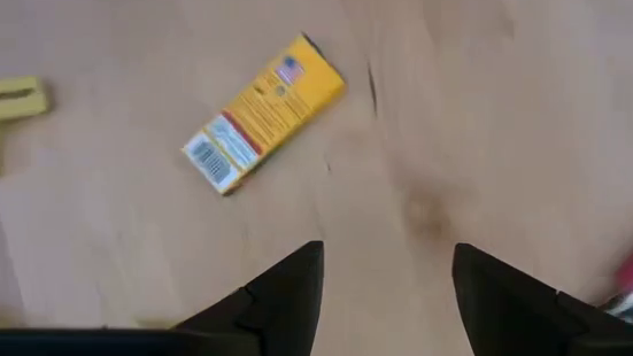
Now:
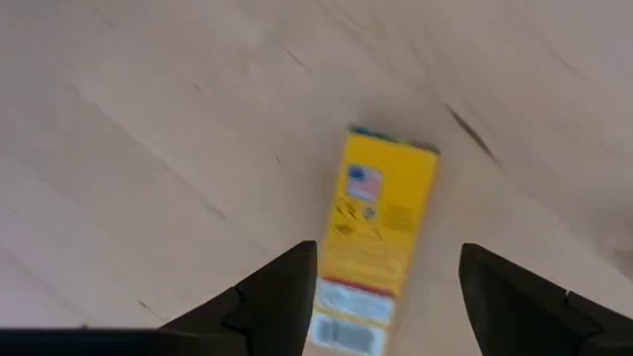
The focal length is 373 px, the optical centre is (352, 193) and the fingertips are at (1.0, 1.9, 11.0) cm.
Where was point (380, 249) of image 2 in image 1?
[272, 117]
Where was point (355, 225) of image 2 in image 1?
[266, 93]
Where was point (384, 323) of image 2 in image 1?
[241, 167]
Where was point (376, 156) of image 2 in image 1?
[307, 59]
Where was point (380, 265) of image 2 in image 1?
[265, 128]
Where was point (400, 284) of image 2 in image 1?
[269, 149]
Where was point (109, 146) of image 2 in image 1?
out of view
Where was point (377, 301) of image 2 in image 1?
[247, 151]
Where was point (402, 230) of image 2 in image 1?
[295, 114]
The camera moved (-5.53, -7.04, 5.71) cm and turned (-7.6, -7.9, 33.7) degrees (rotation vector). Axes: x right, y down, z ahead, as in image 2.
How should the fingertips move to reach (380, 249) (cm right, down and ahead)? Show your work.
Same point in image 1: (272, 117)
Lens distortion: small
Corrected for the turn = (272, 117) rotated by (7.6, 7.9, -33.7) degrees = (278, 113)
Parallax in y = 113 − 249 = -136 px
Pixels from centre = 113 − 193 = -80 px
Depth = (focal length × move down − pixels from centre × move ahead) ÷ parallax = (373 × (-7.04) − (-80) × 5.71) ÷ (-136) = (-2625.92 − (-456.8)) ÷ (-136) = -2169.12 ÷ (-136) = 15.9 cm
Right of the camera = (x − centre x) × depth ÷ focal length = (380 − 352) × 15.9 ÷ 373 = 1.2 cm
Down from the camera = (y − centre y) × depth ÷ focal length = (249 − 193) × 15.9 ÷ 373 = 2.4 cm
Offset = (right, down, depth) − fingertips = (1.2, 2.4, 15.9) − (1.0, 1.9, 11.0) = (0.2, 0.5, 4.9) cm
Between the fingers? no
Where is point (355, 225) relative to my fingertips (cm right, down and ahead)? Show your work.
Same point in image 1: (266, 93)
Lens distortion: small
Corrected for the turn = (266, 93) rotated by (7.6, 7.9, -33.7) degrees = (259, 96)
Parallax in y = 96 − 225 = -129 px
Pixels from centre = 96 − 193 = -97 px
Depth = (focal length × move down − pixels from centre × move ahead) ÷ parallax = (373 × (-7.04) − (-97) × 5.71) ÷ (-129) = (-2625.92 − (-553.87)) ÷ (-129) = -2072.05 ÷ (-129) = 16.1 cm
Right of the camera = (x − centre x) × depth ÷ focal length = (355 − 352) × 16.1 ÷ 373 = 0.1 cm
Down from the camera = (y − centre y) × depth ÷ focal length = (225 − 193) × 16.1 ÷ 373 = 1.4 cm
Offset = (right, down, depth) − fingertips = (0.1, 1.4, 16.1) − (1.0, 1.9, 11.0) = (-0.9, -0.5, 5.1) cm
Between the fingers? no
